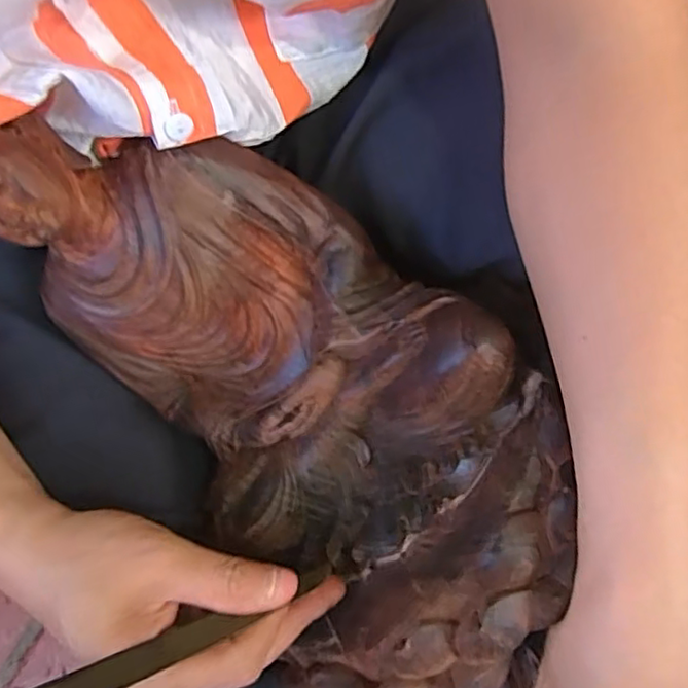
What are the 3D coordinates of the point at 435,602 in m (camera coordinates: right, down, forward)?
(0.037, 0.104, 0.259)

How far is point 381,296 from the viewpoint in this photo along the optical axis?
0.311 m

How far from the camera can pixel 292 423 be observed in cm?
30.3

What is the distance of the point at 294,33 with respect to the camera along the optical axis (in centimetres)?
29.6

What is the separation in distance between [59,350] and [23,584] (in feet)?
0.390

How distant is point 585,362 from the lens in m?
0.242

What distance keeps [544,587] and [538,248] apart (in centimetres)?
13.5

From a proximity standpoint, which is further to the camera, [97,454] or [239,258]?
[97,454]

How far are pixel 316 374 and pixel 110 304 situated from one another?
0.096 meters

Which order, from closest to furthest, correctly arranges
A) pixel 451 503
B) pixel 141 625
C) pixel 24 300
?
1. pixel 141 625
2. pixel 451 503
3. pixel 24 300

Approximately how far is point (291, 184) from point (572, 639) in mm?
224

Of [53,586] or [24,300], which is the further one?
[24,300]

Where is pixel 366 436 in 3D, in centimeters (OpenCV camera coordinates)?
(1.1, 4.4, 30.8)

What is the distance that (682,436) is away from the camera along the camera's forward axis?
0.232 meters

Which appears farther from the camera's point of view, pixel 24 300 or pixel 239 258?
pixel 24 300

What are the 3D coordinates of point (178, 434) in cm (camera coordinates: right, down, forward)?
(-9.0, 5.0, 35.9)

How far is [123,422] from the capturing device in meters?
0.344

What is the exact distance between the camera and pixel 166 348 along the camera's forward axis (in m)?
0.311

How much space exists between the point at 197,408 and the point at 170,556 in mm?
97

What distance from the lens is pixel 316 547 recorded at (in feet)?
1.030

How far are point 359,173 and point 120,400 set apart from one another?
0.564ft

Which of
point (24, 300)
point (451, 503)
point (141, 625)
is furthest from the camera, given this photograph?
point (24, 300)

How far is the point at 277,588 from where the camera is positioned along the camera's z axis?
0.867 feet
